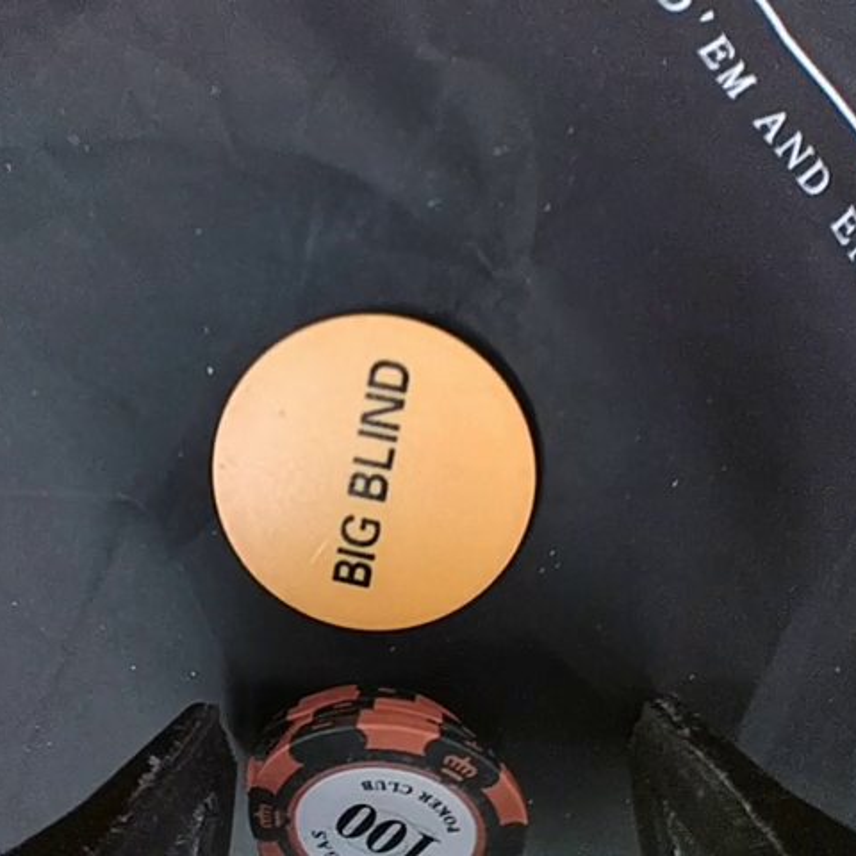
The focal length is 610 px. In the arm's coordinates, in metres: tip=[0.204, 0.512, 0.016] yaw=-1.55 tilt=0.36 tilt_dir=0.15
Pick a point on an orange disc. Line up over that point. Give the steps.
Orange disc: pixel (375, 464)
Spot straight below the gripper: (432, 735)
Gap right in the picture ≈ -0.007 m
Gap up in the picture ≈ 0.047 m
Picture right, in the arm's axes = (cos(yaw), sin(yaw)) = (cos(-1.55), sin(-1.55)) = (0.021, -1.000)
Picture up, in the arm's axes = (-sin(yaw), cos(yaw)) = (1.000, 0.021)
Move = gap right × picture right + gap up × picture up = -0.007 × (0.021, -1.000) + 0.047 × (1.000, 0.021) = (0.047, 0.008) m
New position = tip + move = (0.204, 0.512) + (0.047, 0.008) = (0.251, 0.520) m
Distance to move = √(0.047² + 0.008²) = 0.048 m
Lined up to begin with (within 0.02 m)? 0.048 ≥ 0.02, so no
